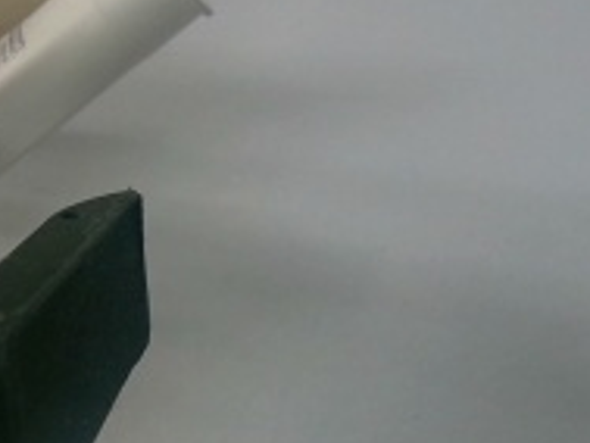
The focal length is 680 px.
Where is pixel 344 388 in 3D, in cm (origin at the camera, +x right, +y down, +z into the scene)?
(1.4, 4.4, 18.2)

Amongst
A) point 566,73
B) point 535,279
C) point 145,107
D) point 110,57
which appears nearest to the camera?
point 110,57

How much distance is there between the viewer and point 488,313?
0.18m

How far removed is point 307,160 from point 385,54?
1.88 inches

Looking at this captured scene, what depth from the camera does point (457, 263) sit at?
18.9 centimetres

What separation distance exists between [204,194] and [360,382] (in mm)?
80

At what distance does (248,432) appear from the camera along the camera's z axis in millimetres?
183

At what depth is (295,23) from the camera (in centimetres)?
24.6

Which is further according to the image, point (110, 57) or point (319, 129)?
point (319, 129)

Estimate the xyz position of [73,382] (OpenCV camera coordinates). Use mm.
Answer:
(-25, 18, 79)

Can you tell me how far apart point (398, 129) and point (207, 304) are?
80 mm

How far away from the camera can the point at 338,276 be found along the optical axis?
0.20m

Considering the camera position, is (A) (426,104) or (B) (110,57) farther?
(A) (426,104)

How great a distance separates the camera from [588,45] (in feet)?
0.69

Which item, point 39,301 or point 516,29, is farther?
point 516,29

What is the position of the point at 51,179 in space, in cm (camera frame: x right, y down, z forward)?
(-8.4, -1.5, 24.1)

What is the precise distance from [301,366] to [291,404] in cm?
1.0

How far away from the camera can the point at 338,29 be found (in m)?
0.24

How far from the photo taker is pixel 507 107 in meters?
0.21

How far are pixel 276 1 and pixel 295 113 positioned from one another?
5.4 centimetres

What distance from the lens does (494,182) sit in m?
0.20

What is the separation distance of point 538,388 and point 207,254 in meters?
0.10

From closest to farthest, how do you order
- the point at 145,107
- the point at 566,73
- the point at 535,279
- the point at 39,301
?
1. the point at 39,301
2. the point at 535,279
3. the point at 566,73
4. the point at 145,107
